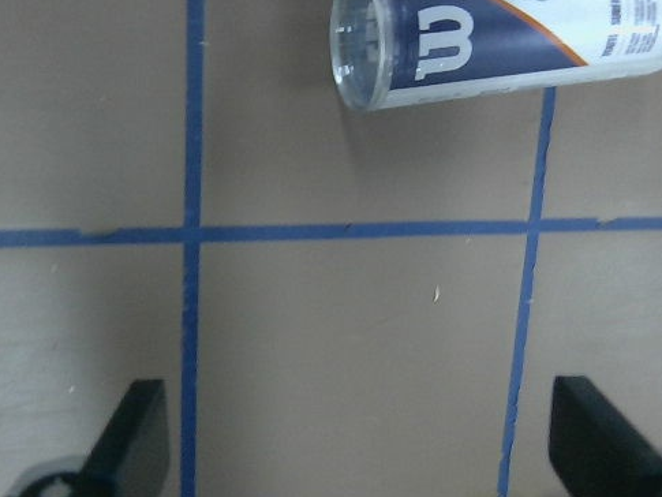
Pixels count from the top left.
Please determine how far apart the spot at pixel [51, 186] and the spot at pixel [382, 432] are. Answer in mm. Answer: About 275 mm
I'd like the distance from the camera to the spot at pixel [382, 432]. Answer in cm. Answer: About 45.8 cm
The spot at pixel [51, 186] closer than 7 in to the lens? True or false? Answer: False
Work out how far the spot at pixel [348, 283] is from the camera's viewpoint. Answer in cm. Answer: About 42.4 cm
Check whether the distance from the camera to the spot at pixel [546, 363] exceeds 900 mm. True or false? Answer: False
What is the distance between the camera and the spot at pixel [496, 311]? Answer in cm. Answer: About 46.5 cm
